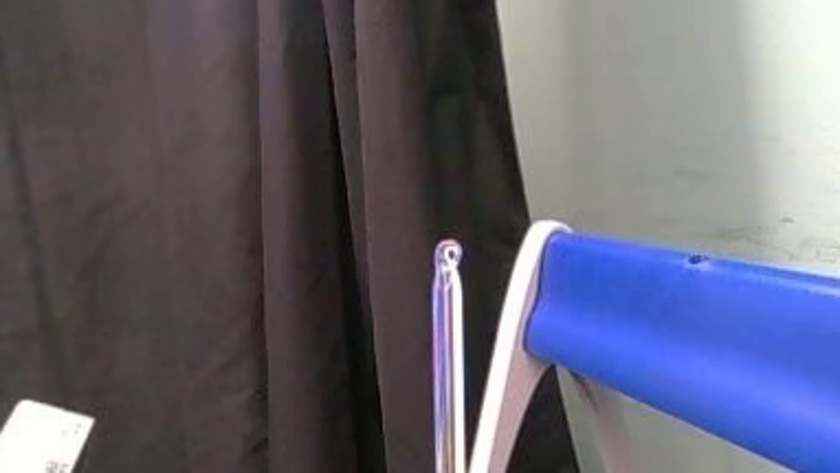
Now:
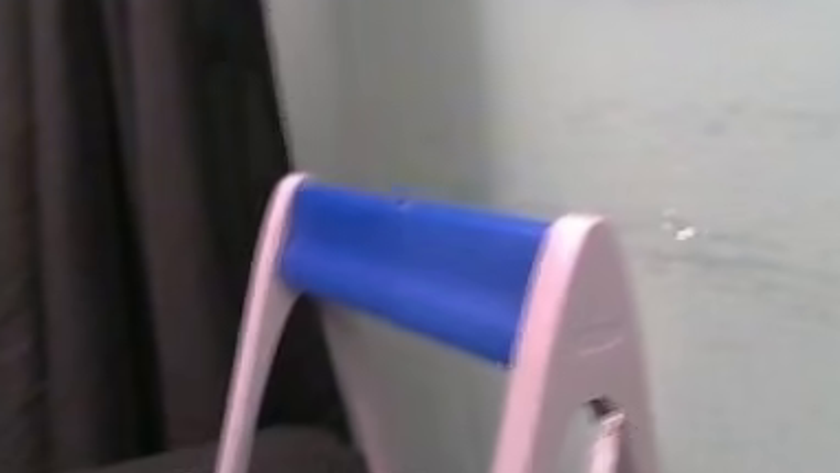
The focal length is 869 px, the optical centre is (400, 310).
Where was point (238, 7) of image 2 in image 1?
[468, 35]
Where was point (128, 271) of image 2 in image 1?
[350, 319]
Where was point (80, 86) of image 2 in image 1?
[305, 127]
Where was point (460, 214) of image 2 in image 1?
[795, 282]
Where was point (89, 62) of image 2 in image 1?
[314, 102]
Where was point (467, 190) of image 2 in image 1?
[728, 228]
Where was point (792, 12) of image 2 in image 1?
out of view
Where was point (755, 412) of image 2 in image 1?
out of view
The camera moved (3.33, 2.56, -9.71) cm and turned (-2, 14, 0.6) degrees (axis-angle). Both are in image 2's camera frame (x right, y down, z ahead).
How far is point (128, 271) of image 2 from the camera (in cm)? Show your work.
In image 1: (350, 319)
Lens distortion: small
Without the rotation = (350, 319) rotated by (2, -14, -0.6) degrees = (129, 290)
Shift in y = 290 − 271 = 19 px
Pixels from centre = 290 − 310 = -20 px
Depth = (focal length × move down − pixels from centre × move ahead) / shift = (869 × 2.56 − (-20) × (-9.71)) / 19 = (2224.64 − 194.2) / 19 = 2030.44 / 19 = 106.9 cm
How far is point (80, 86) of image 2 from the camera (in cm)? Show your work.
In image 1: (305, 127)
Lens distortion: small
Without the rotation = (305, 127) rotated by (2, -14, -0.6) degrees = (76, 85)
Shift in x = 76 − 80 = -4 px, too small to triangulate
Estimated depth ≈ 101.5 cm
